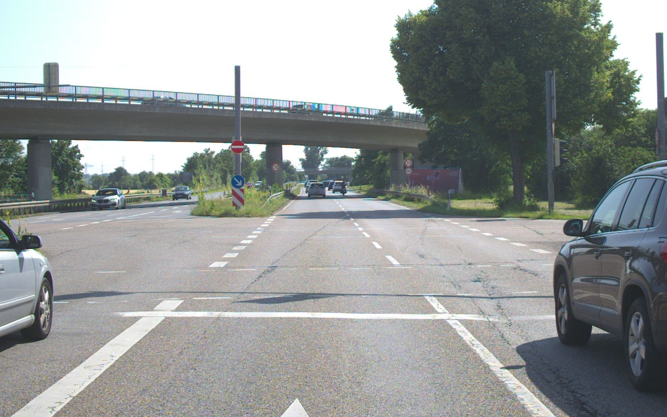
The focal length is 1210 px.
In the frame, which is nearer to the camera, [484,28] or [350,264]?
[350,264]

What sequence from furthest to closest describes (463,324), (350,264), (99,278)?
(350,264) > (99,278) > (463,324)

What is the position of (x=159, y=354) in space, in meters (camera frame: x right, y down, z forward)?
(-1.50, 1.26, 10.48)

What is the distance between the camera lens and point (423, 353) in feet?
35.6

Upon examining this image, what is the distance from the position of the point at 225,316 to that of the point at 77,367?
378cm

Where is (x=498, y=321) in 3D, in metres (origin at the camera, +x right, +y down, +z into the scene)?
(1.82, 1.24, 13.39)

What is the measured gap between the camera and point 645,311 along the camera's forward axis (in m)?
9.10

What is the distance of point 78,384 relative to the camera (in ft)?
29.2

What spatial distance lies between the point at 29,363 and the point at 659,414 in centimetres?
516

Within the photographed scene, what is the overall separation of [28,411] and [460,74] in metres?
54.3

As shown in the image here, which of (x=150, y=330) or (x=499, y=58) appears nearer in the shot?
(x=150, y=330)

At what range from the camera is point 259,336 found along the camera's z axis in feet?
38.7

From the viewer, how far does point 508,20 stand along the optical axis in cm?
6061

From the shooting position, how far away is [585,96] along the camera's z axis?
195ft

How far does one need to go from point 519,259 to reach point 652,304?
14659mm

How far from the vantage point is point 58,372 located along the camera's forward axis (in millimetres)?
9450

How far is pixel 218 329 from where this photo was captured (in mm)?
12298

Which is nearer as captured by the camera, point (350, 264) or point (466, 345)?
point (466, 345)

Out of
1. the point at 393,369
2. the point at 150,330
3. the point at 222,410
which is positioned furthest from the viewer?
the point at 150,330

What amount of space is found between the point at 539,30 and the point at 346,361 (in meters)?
51.7

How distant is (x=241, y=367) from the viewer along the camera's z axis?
391 inches

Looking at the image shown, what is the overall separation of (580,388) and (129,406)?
336 cm

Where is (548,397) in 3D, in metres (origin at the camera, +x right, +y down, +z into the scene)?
(1.54, 1.34, 8.65)
